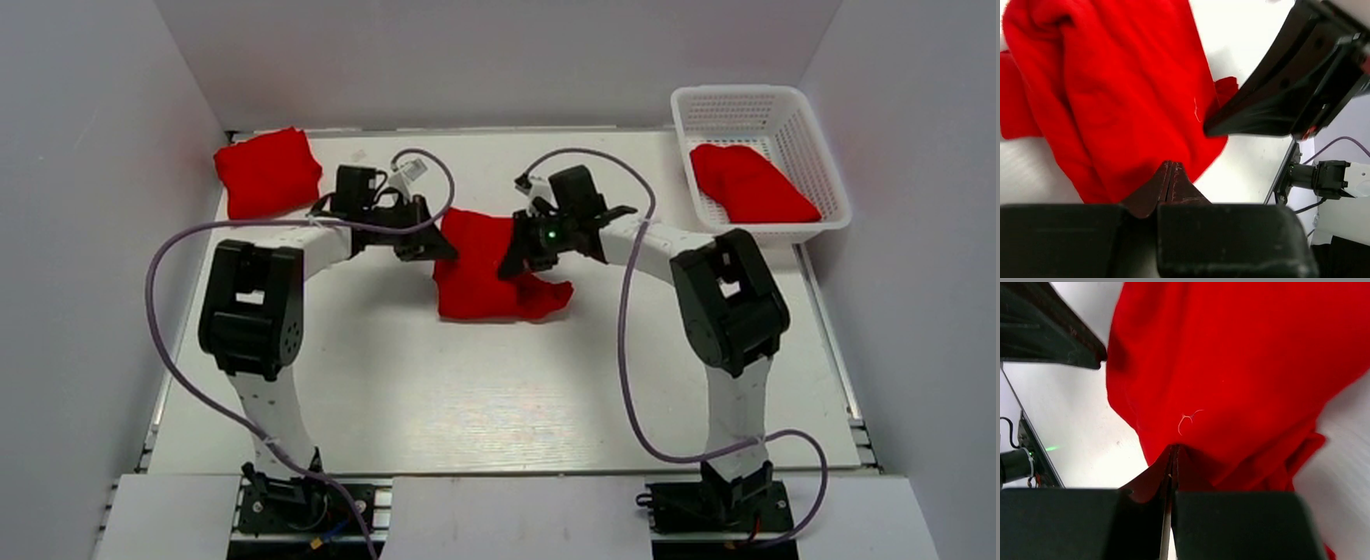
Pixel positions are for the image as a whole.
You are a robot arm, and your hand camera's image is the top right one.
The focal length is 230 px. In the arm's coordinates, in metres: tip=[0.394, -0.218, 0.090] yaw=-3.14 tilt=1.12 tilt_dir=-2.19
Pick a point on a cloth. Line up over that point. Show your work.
Cloth: at (1115, 98)
Where the gripper would land: (1141, 161)
Gap right in the image ≈ -0.021 m
Gap up in the image ≈ 0.045 m
Image right, in the arm's axes = (cos(yaw), sin(yaw)) = (cos(-3.14), sin(-3.14)) = (-1.000, -0.002)
Image up, in the arm's axes = (-sin(yaw), cos(yaw)) = (0.002, -1.000)
Move = gap right * image right + gap up * image up = -0.021 * (-1.000, -0.002) + 0.045 * (0.002, -1.000) = (0.021, -0.045) m
Target = tip + move = (0.394, -0.218) + (0.021, -0.045) = (0.415, -0.263) m
Length of the move = sqrt(0.021^2 + (-0.045)^2) = 0.050 m
Lined up already (within 0.02 m)? 0.050 >= 0.02, so no
